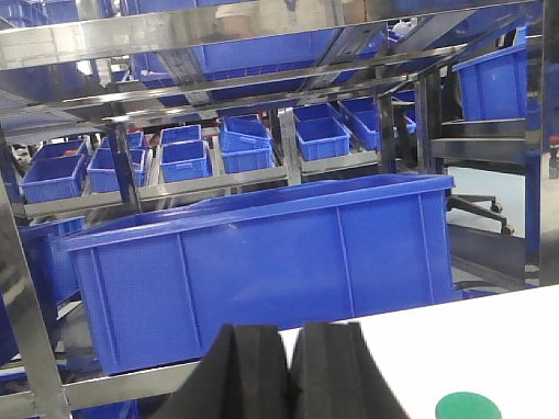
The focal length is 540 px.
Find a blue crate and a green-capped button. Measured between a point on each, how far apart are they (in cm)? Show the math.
Blue crate: pixel (364, 240), depth ≈ 64.9 cm
Green-capped button: pixel (469, 416), depth ≈ 29.1 cm
Offset in the image plane ≈ 8.3 cm
Depth offset = 64.9 − 29.1 = 35.8 cm
Total distance = √(offset in the image plane² + depth offset²) = √(8.3² + 35.8²) = 36.7 cm
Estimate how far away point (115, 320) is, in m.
0.634
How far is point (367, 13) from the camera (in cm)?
57.8
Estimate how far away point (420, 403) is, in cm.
44.2
